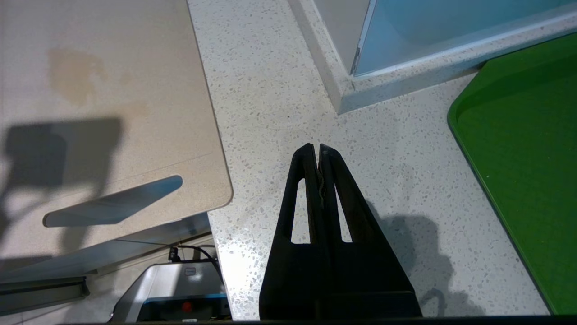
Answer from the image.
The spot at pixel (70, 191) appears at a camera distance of 31.8 cm.
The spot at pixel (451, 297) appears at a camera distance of 27.6 cm.
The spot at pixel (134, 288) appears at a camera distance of 101.6 cm.
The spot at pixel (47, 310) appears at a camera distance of 103.7 cm.
